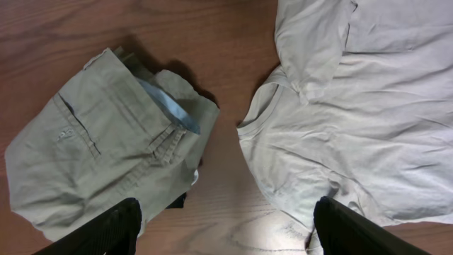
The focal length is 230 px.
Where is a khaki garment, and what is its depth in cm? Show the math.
Position in the image: (101, 151)
Opposite edges: (41, 229), (180, 78)
Span in pixels = sqrt((180 - 41)**2 + (229 - 78)**2) = 205 px
Real span ~ 28.5 cm
Distance = focal length * real span / span in pixels = 230 * 28.5 / 205 = 32.0 cm
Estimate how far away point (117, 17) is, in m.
0.441
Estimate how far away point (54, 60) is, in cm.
45.9
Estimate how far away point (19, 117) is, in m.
0.471
